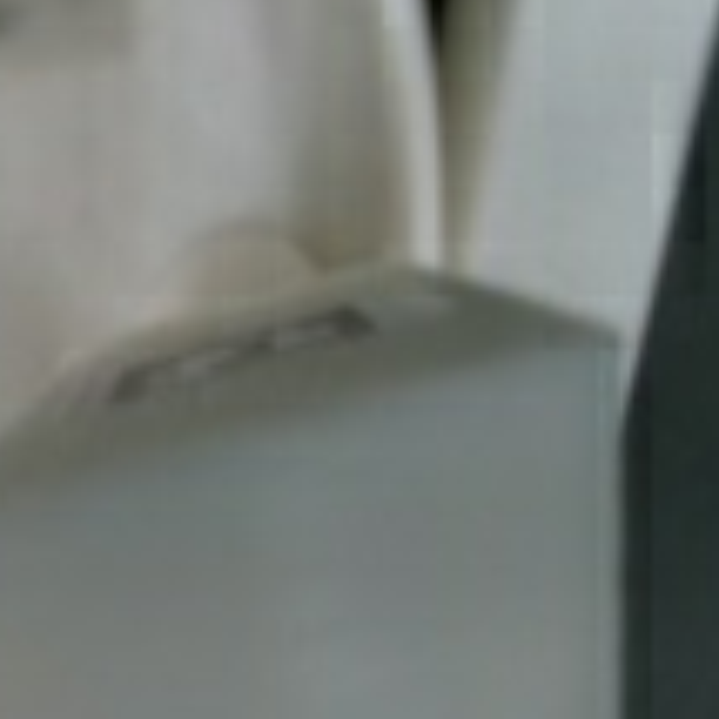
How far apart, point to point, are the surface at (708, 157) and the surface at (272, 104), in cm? Approximately 6.1 cm
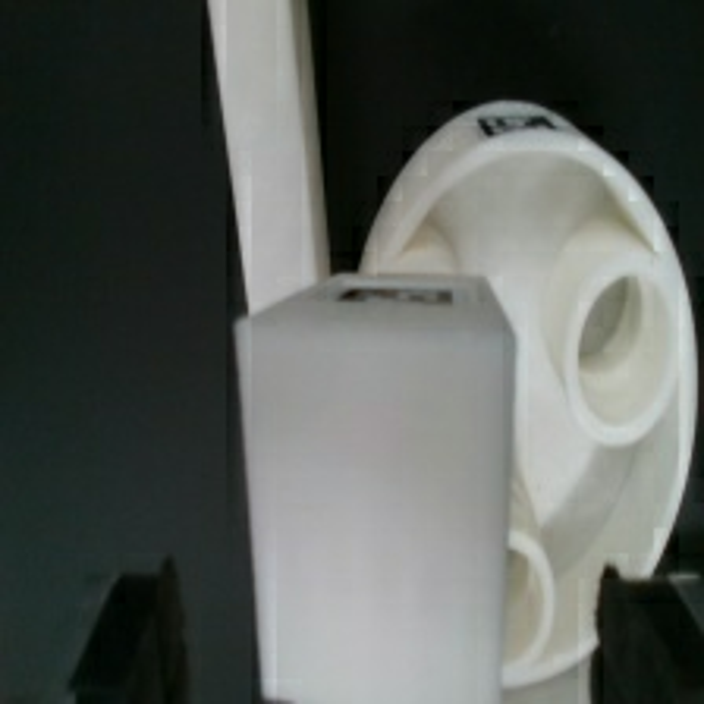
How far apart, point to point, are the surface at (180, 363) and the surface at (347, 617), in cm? Approximately 12.5 cm
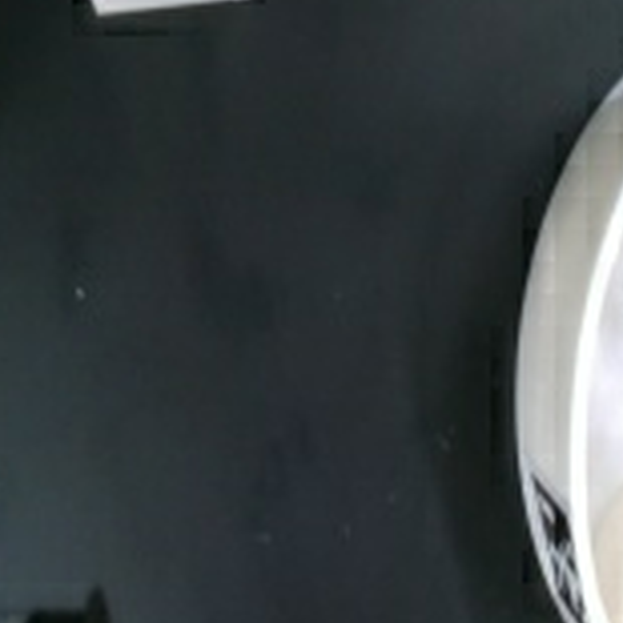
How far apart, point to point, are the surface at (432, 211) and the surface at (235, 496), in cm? Approximately 6.3 cm
